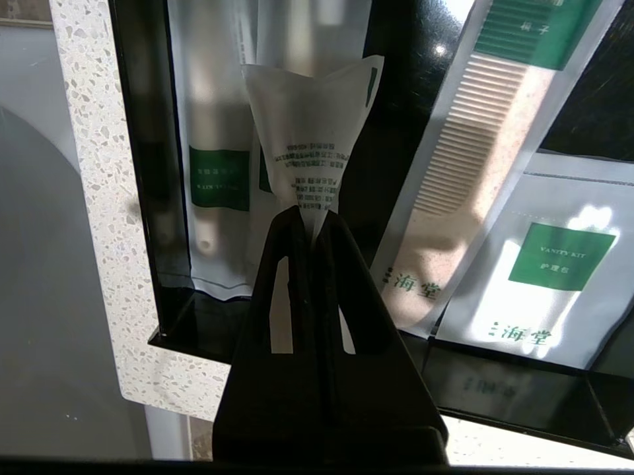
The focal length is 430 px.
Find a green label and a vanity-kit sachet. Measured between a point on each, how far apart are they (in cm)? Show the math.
Green label: pixel (208, 164), depth ≈ 18.3 cm
Vanity-kit sachet: pixel (549, 264), depth ≈ 17.0 cm
Offset in the image plane ≈ 14.4 cm
Depth offset = 18.3 - 17.0 = 1.3 cm
Total distance = √(offset in the image plane² + depth offset²) = √(14.4² + 1.3²) = 14.5 cm
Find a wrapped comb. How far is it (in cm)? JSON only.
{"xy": [463, 171], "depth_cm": 16.2}
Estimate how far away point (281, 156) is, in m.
0.130
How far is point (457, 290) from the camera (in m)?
0.190
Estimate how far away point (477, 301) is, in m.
0.189
